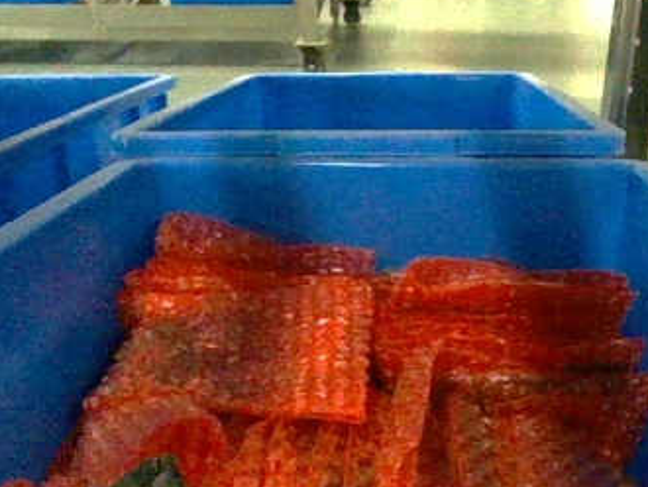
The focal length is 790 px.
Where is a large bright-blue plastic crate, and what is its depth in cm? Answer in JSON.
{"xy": [403, 112], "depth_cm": 95.8}
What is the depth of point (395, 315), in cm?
44.1
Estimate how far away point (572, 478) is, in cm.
36.9
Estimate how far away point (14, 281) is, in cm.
35.6
